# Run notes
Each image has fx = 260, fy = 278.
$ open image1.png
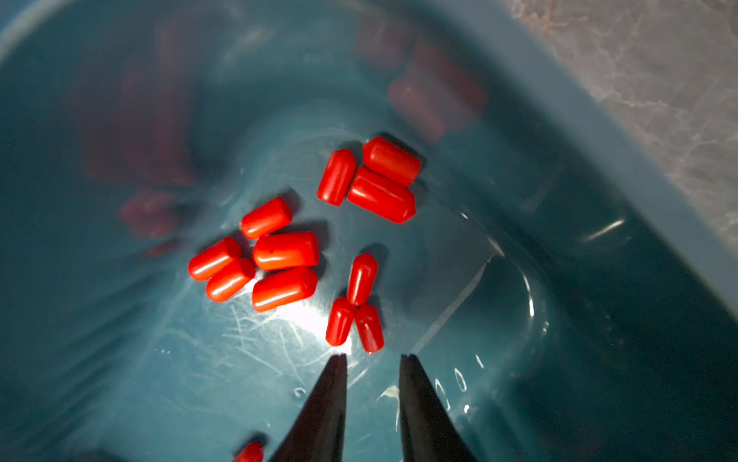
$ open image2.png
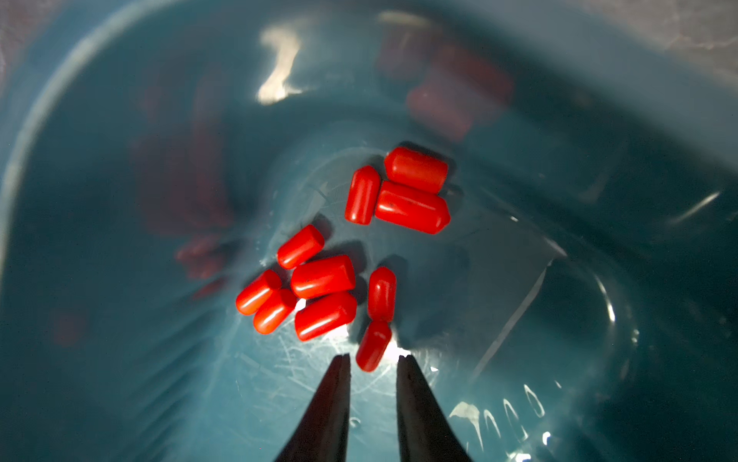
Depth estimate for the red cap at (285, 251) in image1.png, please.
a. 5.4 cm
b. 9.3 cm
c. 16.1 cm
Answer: b. 9.3 cm
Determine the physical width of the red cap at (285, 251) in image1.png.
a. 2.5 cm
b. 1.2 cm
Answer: b. 1.2 cm
